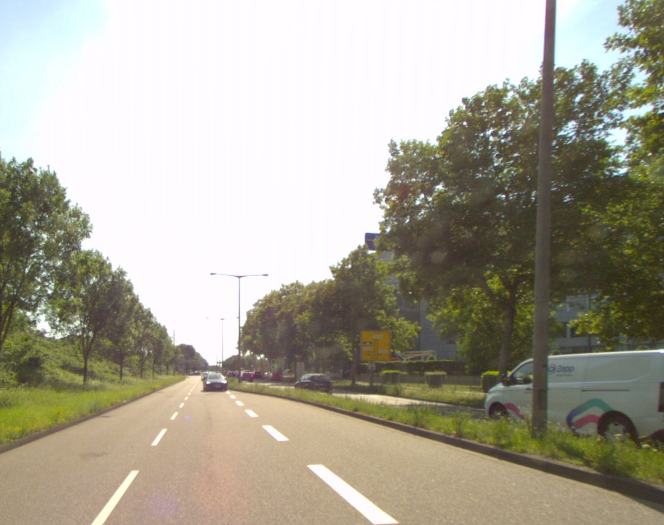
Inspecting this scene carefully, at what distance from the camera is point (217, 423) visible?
47.3 feet

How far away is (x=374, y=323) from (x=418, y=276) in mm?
19533

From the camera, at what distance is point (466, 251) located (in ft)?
78.0

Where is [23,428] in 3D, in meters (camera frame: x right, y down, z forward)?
(-7.58, 3.88, 9.89)

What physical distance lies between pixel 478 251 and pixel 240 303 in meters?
23.2

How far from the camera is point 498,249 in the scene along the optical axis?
2442 cm

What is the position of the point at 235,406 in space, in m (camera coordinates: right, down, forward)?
(-4.41, 6.55, 21.33)

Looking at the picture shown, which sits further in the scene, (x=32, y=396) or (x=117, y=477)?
(x=32, y=396)

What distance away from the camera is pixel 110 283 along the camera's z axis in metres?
32.9

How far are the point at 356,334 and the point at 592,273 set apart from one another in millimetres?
26944

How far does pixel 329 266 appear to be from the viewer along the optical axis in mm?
49862

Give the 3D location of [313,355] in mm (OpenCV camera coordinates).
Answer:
(-3118, 14213, 75658)

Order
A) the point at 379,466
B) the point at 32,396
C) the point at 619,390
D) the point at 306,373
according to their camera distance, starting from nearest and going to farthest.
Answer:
the point at 379,466 → the point at 619,390 → the point at 32,396 → the point at 306,373

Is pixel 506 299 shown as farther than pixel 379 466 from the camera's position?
Yes

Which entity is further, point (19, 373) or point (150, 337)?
point (150, 337)

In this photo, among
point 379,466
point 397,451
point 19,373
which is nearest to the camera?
point 379,466

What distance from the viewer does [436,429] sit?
1127 cm

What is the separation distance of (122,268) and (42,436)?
901 inches

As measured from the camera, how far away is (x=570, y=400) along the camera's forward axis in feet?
36.8

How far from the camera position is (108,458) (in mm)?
8256

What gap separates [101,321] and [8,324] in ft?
41.5

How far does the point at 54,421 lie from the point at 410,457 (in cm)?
1016

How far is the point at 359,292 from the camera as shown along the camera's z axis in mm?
46987
